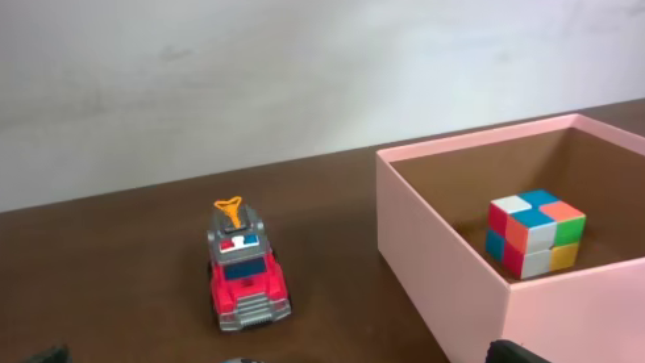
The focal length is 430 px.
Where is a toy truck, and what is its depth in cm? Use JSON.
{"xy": [252, 304], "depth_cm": 32.7}
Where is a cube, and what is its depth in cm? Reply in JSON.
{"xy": [536, 225], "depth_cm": 32.9}
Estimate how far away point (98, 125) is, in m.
0.579
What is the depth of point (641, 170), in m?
0.320
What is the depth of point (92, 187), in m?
0.621
